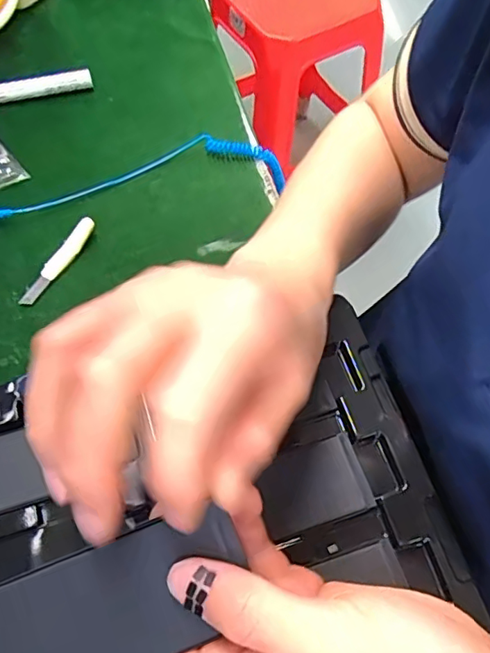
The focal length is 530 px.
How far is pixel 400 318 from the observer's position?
31.8 cm

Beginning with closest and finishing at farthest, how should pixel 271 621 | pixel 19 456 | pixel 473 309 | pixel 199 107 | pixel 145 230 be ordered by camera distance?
pixel 271 621 → pixel 473 309 → pixel 19 456 → pixel 145 230 → pixel 199 107

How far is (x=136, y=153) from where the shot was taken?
0.515 metres

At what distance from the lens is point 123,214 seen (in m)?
0.463

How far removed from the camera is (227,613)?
6.01 inches

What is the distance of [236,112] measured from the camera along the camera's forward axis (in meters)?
0.547

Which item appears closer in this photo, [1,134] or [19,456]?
[19,456]

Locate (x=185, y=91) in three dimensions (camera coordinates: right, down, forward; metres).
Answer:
(-0.058, -0.226, 0.554)

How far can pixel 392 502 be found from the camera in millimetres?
273

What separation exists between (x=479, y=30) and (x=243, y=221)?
22.9cm

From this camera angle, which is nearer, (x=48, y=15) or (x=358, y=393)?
(x=358, y=393)

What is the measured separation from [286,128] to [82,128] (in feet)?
2.329

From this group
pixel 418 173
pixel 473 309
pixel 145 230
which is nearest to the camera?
pixel 473 309

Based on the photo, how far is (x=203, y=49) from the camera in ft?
1.891

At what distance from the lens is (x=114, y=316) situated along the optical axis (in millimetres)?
172

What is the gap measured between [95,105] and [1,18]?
0.121 metres

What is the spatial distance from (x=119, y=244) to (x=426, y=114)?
0.817ft

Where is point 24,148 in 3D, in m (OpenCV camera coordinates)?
(-0.196, -0.155, 0.499)

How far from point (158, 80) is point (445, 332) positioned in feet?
1.396

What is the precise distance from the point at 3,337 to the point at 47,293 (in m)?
0.047

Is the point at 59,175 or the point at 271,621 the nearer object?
the point at 271,621

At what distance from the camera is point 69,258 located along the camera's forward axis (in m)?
0.436

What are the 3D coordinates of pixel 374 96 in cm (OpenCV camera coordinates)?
(9.0, -15.7, 39.0)
